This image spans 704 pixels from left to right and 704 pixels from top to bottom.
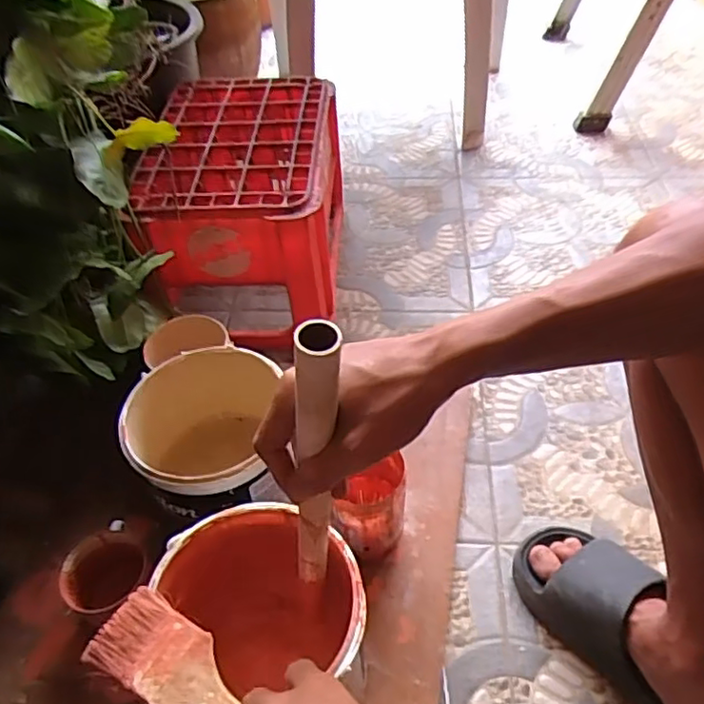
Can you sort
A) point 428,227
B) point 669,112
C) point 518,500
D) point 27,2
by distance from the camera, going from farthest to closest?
point 669,112, point 428,227, point 518,500, point 27,2

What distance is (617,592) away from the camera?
0.61m

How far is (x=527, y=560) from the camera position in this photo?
702mm

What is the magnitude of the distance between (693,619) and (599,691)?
152 mm

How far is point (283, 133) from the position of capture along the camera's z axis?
0.94 metres

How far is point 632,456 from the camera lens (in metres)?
0.82

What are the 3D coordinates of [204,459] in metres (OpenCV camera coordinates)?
(-0.195, 0.142, 0.829)

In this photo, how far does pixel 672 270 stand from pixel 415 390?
15.7 centimetres

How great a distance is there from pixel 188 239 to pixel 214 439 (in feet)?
0.87

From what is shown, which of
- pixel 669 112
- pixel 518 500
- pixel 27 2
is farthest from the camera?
pixel 669 112

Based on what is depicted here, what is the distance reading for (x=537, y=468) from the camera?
822 mm

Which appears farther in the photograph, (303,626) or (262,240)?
(262,240)

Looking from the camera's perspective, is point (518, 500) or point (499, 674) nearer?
point (499, 674)

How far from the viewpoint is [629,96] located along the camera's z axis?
1407mm

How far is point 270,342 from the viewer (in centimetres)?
97.1

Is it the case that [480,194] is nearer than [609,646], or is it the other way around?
[609,646]

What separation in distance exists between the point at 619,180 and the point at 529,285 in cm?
36.5

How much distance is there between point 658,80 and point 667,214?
51.33 inches

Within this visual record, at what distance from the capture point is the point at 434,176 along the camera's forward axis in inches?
51.31

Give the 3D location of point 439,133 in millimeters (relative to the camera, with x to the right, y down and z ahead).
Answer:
(196, -491, 1414)

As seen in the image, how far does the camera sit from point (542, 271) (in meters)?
1.08

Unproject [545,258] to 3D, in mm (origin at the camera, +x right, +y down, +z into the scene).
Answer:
(338, -164, 1098)

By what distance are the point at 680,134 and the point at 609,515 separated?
38.00 inches
